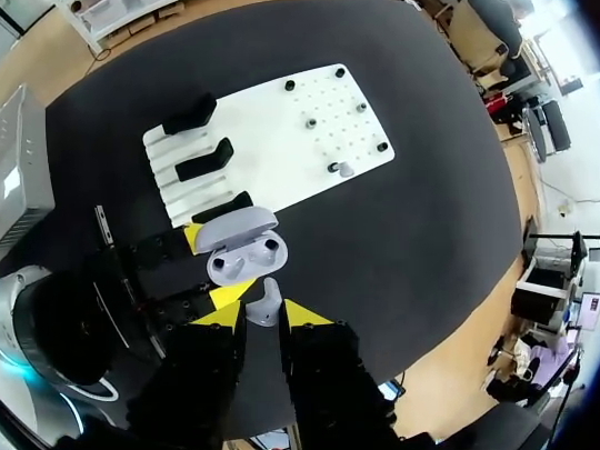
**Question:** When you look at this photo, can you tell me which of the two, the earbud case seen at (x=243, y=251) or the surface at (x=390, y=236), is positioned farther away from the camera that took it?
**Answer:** The surface at (x=390, y=236)

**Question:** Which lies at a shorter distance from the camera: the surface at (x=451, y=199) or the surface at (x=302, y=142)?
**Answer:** The surface at (x=302, y=142)

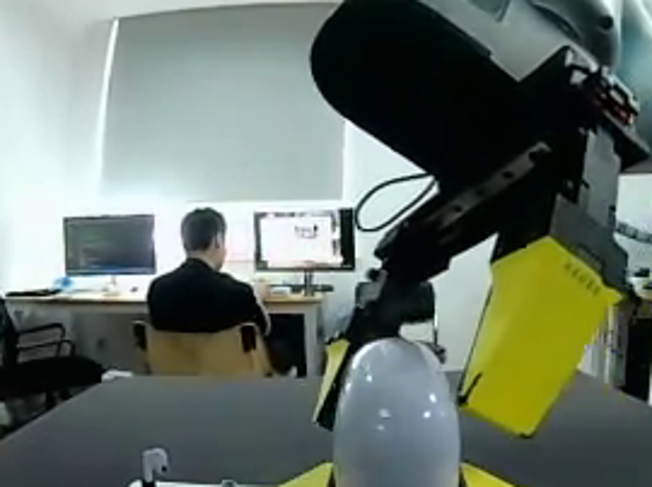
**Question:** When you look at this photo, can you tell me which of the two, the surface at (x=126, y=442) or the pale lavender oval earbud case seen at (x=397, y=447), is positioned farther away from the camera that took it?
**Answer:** The surface at (x=126, y=442)

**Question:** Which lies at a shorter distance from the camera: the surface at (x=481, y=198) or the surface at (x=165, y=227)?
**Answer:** The surface at (x=481, y=198)

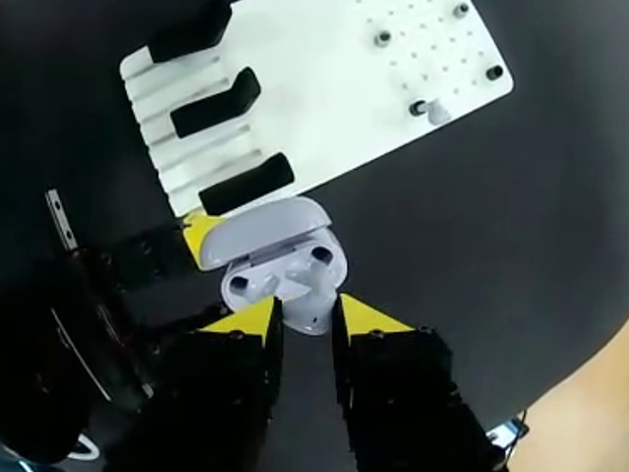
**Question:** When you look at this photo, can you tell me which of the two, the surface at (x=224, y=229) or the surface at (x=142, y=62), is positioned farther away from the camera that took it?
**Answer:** The surface at (x=142, y=62)

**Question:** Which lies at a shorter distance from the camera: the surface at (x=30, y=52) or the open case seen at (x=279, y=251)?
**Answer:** The open case seen at (x=279, y=251)

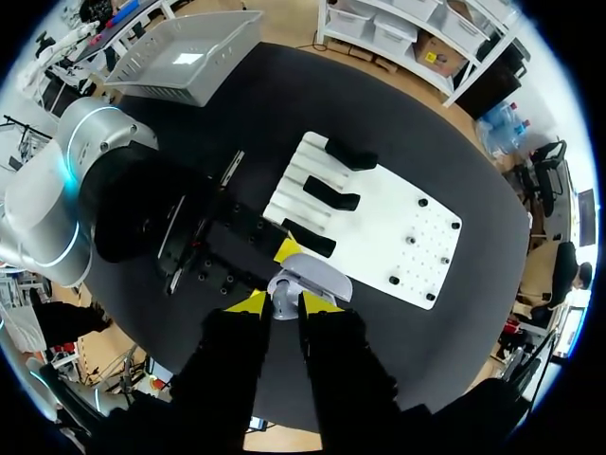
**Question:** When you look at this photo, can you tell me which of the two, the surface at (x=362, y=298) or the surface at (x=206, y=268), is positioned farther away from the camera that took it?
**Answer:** The surface at (x=362, y=298)

